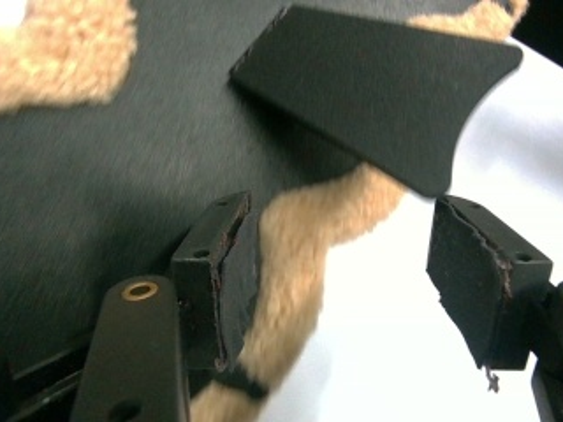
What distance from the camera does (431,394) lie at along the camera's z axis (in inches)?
6.21

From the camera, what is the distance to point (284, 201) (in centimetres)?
15.3

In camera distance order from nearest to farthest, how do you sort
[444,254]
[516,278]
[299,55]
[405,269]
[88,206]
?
1. [516,278]
2. [444,254]
3. [88,206]
4. [299,55]
5. [405,269]

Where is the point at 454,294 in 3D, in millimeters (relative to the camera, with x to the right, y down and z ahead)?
(42, 20, 90)

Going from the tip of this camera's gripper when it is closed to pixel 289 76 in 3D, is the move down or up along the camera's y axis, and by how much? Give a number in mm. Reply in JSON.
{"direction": "up", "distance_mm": 53}

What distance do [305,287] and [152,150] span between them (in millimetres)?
73

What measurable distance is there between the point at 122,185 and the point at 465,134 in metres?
0.256

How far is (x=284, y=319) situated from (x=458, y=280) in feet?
0.211

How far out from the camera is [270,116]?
16.0cm

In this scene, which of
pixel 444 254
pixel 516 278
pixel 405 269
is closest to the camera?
pixel 516 278

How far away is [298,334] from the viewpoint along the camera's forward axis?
138 millimetres

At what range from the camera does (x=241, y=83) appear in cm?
15.3

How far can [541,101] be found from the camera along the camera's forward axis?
0.366 m

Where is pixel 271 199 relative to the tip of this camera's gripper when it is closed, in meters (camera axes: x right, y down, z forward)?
(-0.021, -0.007, 0.041)

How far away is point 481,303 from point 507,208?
0.204 meters

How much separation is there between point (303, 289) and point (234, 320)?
2.22 inches

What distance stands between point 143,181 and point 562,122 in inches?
15.47

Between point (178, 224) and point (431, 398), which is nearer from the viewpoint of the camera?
point (178, 224)

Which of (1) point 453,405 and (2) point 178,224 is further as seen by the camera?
(1) point 453,405

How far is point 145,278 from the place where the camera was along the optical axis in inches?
2.95

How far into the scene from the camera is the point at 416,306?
0.182 meters

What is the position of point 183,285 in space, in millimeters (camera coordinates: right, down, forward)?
(-19, 14, 75)

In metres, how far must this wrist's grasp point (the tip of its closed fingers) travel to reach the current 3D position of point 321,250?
0.040

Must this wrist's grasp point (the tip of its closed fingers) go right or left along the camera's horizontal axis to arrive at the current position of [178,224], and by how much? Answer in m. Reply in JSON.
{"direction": "left", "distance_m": 0.053}

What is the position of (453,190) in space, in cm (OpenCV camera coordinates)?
(11.3, -1.3, 24.4)

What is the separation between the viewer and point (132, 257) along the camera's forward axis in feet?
0.422

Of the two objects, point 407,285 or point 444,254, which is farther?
point 407,285
